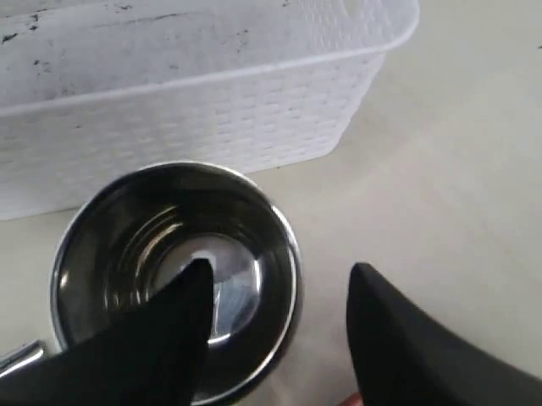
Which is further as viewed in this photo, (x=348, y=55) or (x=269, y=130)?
(x=269, y=130)

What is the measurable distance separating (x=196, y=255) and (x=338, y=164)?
8.8 centimetres

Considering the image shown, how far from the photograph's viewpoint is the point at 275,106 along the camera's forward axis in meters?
0.153

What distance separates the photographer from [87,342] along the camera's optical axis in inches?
2.86

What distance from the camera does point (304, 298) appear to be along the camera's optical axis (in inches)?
7.41

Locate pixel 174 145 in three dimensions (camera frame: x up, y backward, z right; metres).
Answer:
(0.016, -0.165, -0.038)

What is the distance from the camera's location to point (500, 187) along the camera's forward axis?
0.212 m

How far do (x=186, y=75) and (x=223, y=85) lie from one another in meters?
0.107

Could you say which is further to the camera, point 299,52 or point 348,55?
point 299,52

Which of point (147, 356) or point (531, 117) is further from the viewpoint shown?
point (531, 117)

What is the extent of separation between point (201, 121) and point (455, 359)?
0.363 feet

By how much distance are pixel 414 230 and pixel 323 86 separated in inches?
3.64

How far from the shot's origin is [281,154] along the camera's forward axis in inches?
7.84

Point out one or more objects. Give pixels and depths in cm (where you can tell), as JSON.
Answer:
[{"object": "steel cup", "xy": [127, 229]}, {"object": "basket", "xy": [195, 109], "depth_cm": 14.2}]

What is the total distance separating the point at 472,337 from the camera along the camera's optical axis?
7.22 inches

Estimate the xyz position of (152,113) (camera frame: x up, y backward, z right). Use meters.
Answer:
(0.024, -0.137, -0.039)

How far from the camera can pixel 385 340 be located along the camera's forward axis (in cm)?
8.7

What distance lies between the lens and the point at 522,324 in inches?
7.32
